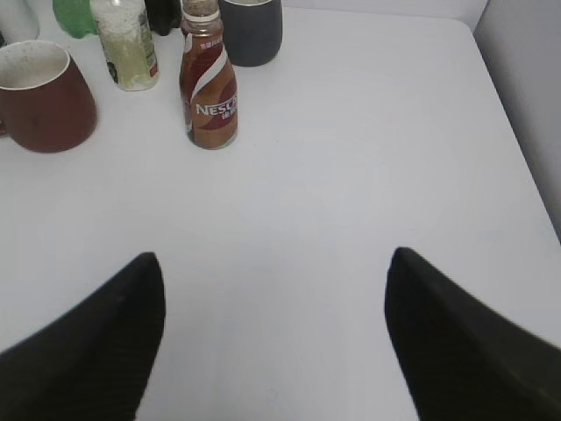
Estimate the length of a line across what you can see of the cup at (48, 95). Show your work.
True size ≈ 10.8 cm
Edges: (48, 41), (48, 152)
Apparent size = 152 − 41 = 111 px
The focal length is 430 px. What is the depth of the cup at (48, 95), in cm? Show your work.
Distance from the camera = focal length × true size / apparent size = 430 × 10.8 / 111 = 41.8 cm
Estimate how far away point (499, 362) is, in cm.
6.8
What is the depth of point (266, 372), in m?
0.326
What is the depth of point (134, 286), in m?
0.098
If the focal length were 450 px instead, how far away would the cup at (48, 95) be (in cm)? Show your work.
Distance from the camera = focal length × true size / apparent size = 450 × 10.8 / 111 = 43.8 cm
